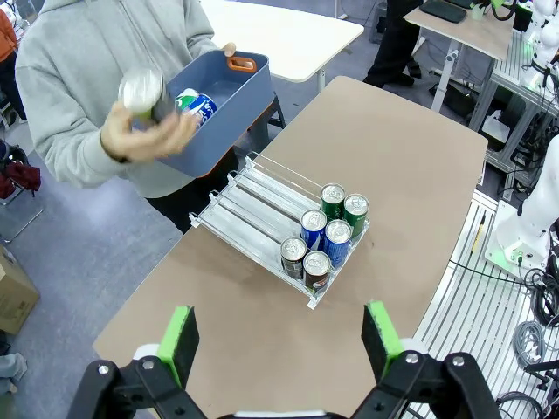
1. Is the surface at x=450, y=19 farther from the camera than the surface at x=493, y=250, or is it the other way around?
the surface at x=450, y=19
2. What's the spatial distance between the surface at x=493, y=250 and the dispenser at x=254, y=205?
73.3 centimeters
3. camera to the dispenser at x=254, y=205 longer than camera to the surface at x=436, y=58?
nope
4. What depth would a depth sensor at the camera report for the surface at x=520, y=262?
73.7 centimeters
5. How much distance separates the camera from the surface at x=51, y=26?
42.5 centimeters
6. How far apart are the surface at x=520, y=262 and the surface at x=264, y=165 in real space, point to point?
82.5 centimeters
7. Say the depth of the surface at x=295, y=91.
246.2 centimeters
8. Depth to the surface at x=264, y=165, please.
88.0 centimeters
